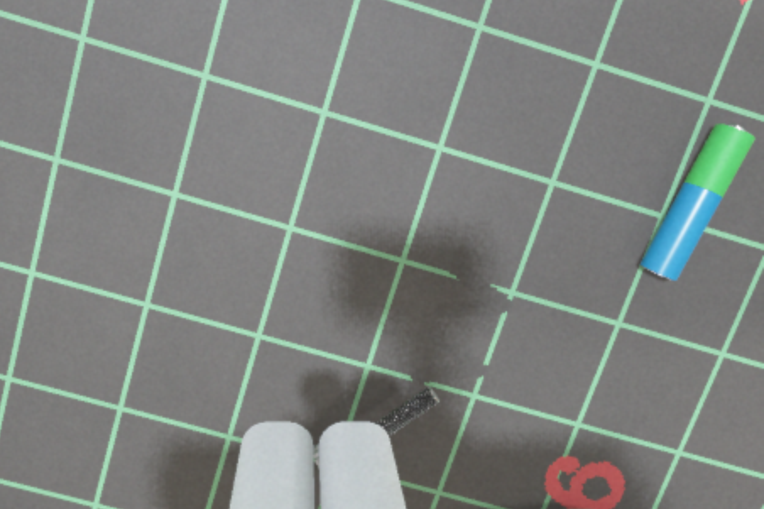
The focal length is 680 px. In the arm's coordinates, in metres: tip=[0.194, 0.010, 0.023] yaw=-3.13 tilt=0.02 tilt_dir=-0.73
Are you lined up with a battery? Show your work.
Battery: at (697, 200)
Going straight down, the gripper lands at: (316, 320)
Error right in the image ≈ 0.103 m
Error up in the image ≈ 0.038 m
Image right, in the arm's axes = (cos(yaw), sin(yaw)) = (cos(-3.13), sin(-3.13)) = (-1.000, -0.012)
Image up, in the arm's axes = (-sin(yaw), cos(yaw)) = (0.012, -1.000)
Move = error right × image right + error up × image up = 0.103 × (-1.000, -0.012) + 0.038 × (0.012, -1.000) = (-0.103, -0.039) m
Goal = tip + move = (0.194, 0.010) + (-0.103, -0.039) = (0.091, -0.029) m
Length of the move = √((-0.103)² + (-0.039)²) = 0.110 m
Lined up (within 0.02 m)? 0.110 ≥ 0.02, so no
